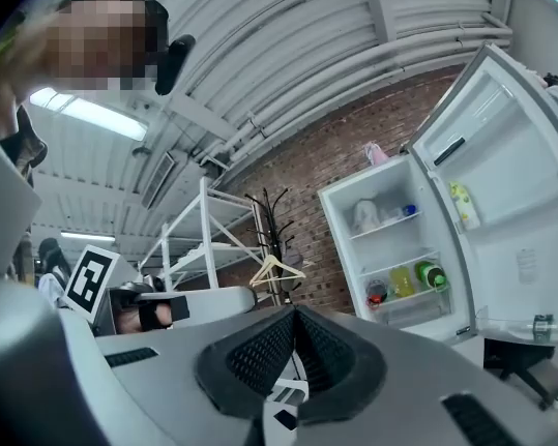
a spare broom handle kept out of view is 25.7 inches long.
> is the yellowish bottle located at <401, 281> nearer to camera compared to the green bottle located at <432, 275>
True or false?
false
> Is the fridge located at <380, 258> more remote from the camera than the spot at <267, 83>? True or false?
false
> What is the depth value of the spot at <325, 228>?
about 1.26 m
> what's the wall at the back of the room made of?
the back wall is made of brick.
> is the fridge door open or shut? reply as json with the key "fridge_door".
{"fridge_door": "open"}
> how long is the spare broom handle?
the spare broom handle is 25.7 inches long.
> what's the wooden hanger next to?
the wooden hanger is next to a dark coat stand.
